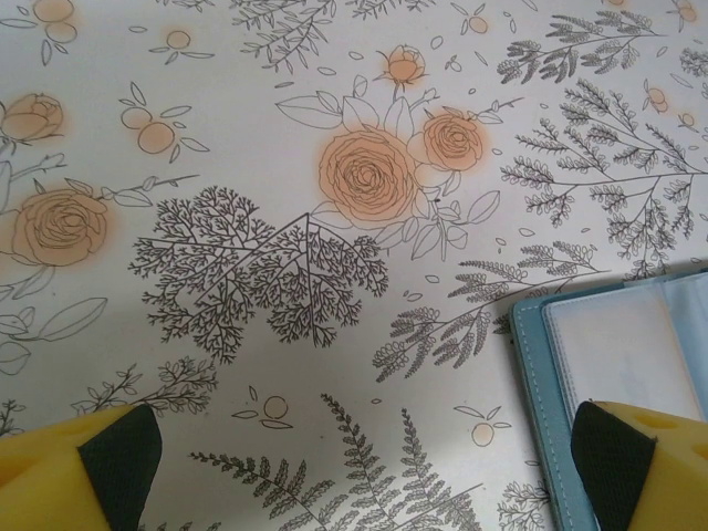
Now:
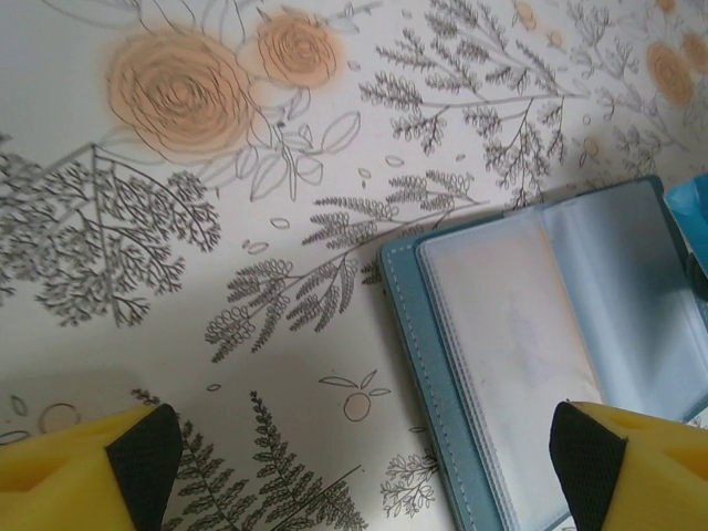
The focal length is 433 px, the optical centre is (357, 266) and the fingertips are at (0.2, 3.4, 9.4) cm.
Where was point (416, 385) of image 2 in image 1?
[535, 424]
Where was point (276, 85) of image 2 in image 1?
[435, 169]
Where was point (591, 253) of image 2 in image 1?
out of view
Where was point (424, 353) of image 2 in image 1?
[543, 398]
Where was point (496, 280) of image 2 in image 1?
[613, 342]
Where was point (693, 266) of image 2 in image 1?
out of view
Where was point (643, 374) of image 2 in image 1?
out of view
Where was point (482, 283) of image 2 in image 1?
[600, 344]
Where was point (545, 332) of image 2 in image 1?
[660, 395]
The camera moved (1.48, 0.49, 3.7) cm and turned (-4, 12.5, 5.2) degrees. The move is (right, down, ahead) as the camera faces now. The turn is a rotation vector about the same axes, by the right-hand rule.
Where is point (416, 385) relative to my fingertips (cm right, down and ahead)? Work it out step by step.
Same point in image 1: (535, 424)
Lens distortion: small
Corrected for the turn = (535, 424) rotated by (4, -12.5, -5.2) degrees = (441, 371)
Parallax in x = 441 - 416 = 25 px
Pixels from centre = 441 - 357 = 84 px
Depth = (focal length · move right - pixels from centre · move ahead) / parallax = (433 · 1.48 - 84 · 3.7) / 25 = (640.84 - 310.8) / 25 = 330.04 / 25 = 13.2 cm
Right of the camera = (x - centre x) · depth / focal length = (416 - 357) · 13.2 / 433 = 1.8 cm
Down from the camera = (y - centre y) · depth / focal length = (385 - 266) · 13.2 / 433 = 3.6 cm
From the fingertips = (right, down, depth) - fingertips = (1.8, 3.6, 13.2) - (0.2, 3.4, 9.4) = (1.6, 0.2, 3.8) cm
Would closing now pinch that exact spot? no
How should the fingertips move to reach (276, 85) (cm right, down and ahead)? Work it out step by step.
Same point in image 1: (435, 169)
Lens distortion: small
Corrected for the turn = (435, 169) rotated by (4, -12.5, -5.2) degrees = (330, 136)
Parallax in x = 330 - 276 = 54 px
Pixels from centre = 330 - 357 = -27 px
Depth = (focal length · move right - pixels from centre · move ahead) / parallax = (433 · 1.48 - (-27) · 3.7) / 54 = (640.84 - (-99.9)) / 54 = 740.74 / 54 = 13.7 cm
Right of the camera = (x - centre x) · depth / focal length = (276 - 357) · 13.7 / 433 = -2.6 cm
Down from the camera = (y - centre y) · depth / focal length = (85 - 266) · 13.7 / 433 = -5.7 cm
From the fingertips = (right, down, depth) - fingertips = (-2.6, -5.7, 13.7) - (0.2, 3.4, 9.4) = (-2.8, -9.1, 4.3) cm
Would closing now pinch that exact spot? no
